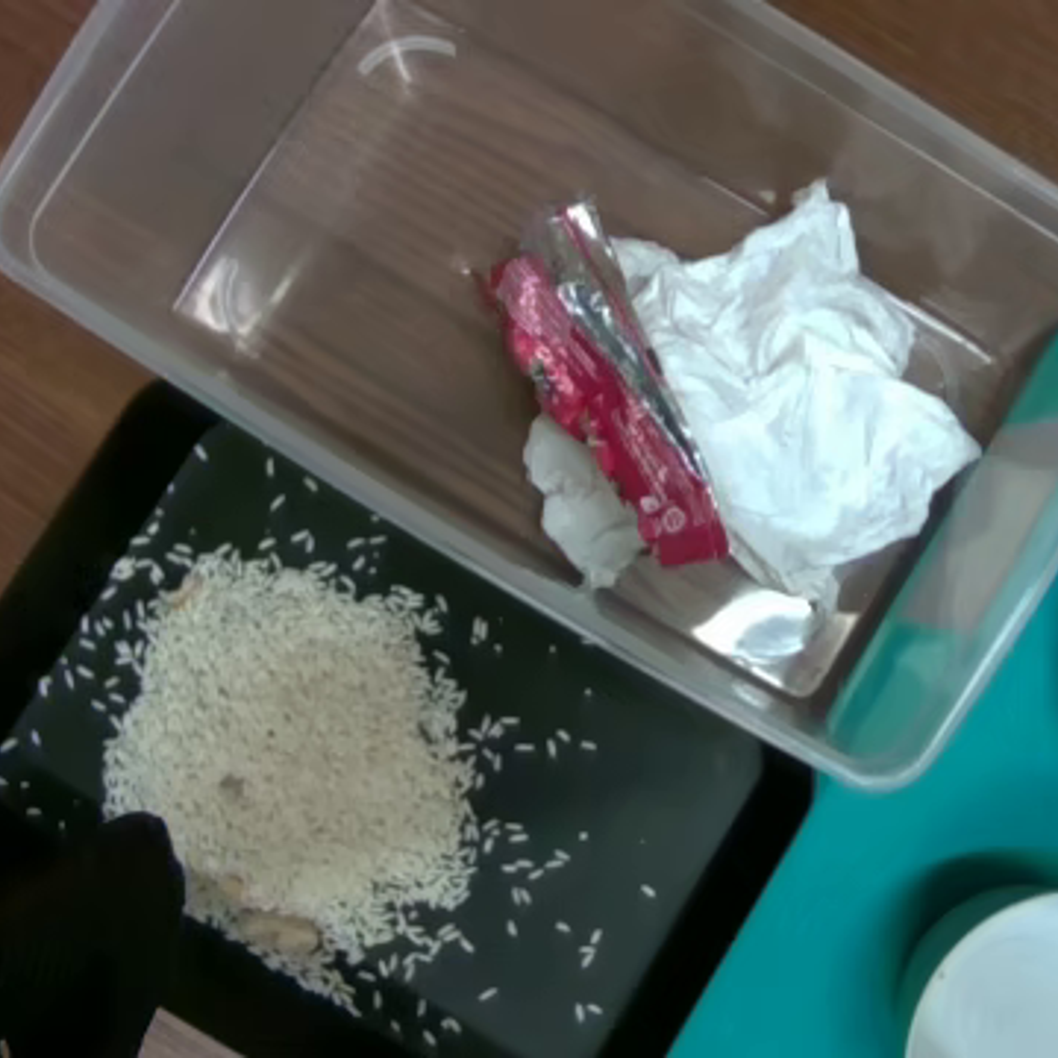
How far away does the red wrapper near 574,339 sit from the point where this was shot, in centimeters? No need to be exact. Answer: 32
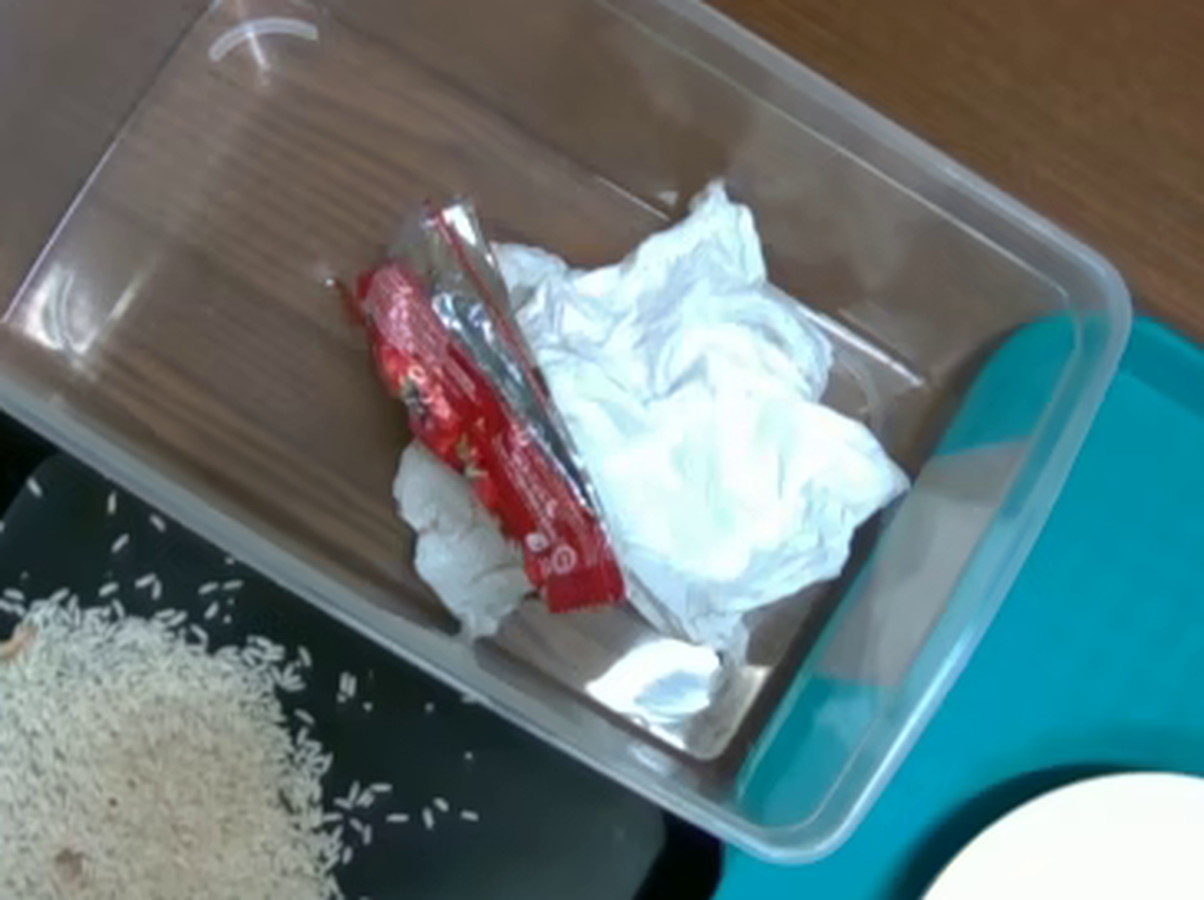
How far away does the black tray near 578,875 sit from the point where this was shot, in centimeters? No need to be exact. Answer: 36
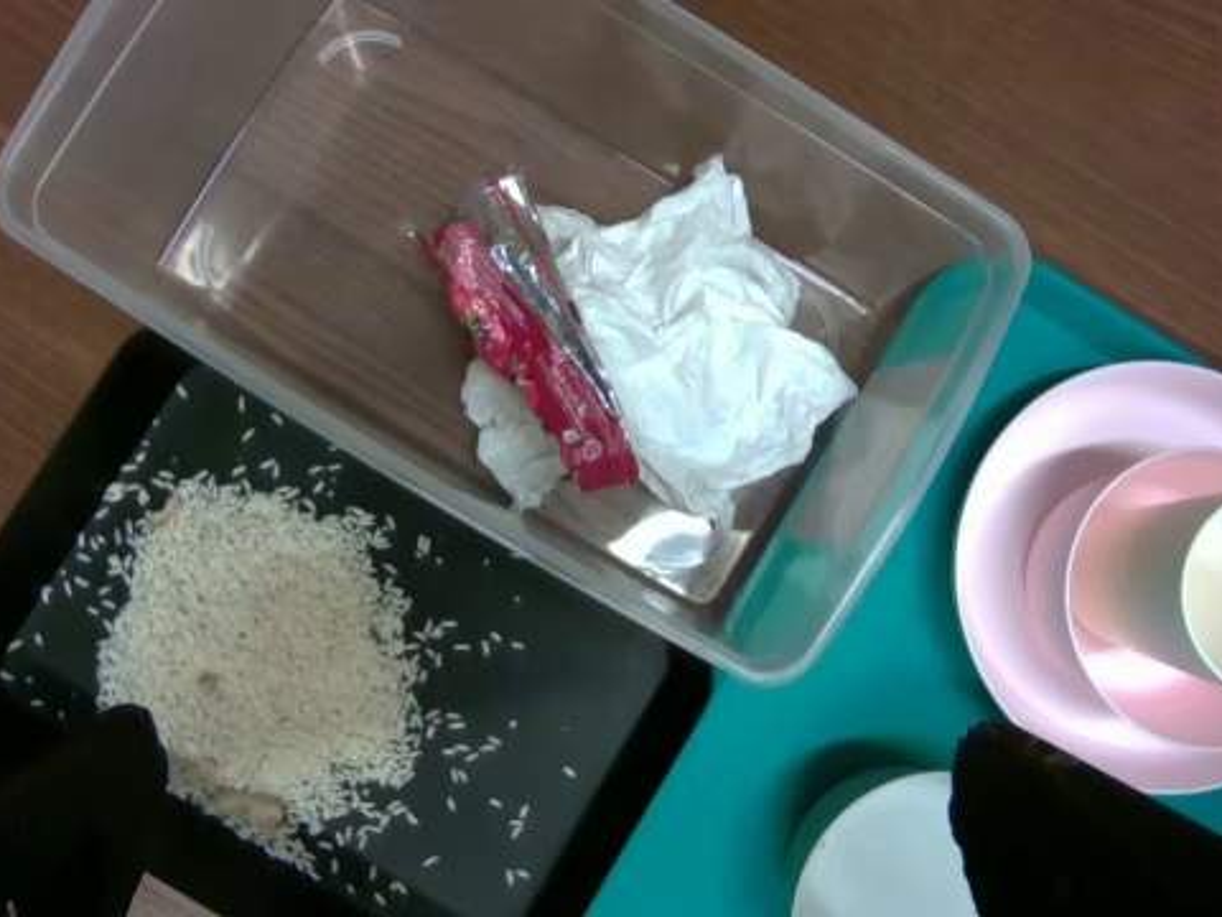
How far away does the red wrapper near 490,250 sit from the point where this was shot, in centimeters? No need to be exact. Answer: 32
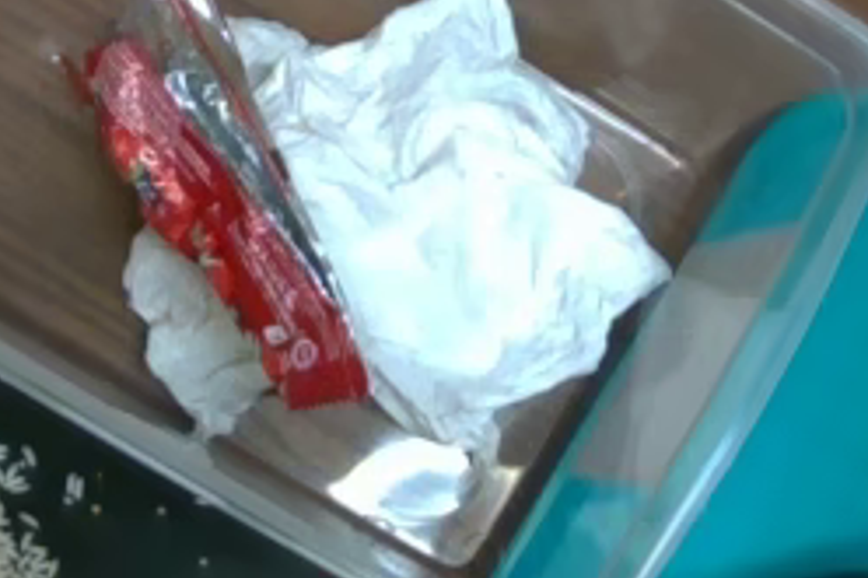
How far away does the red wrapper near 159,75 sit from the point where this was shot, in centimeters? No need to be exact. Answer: 32
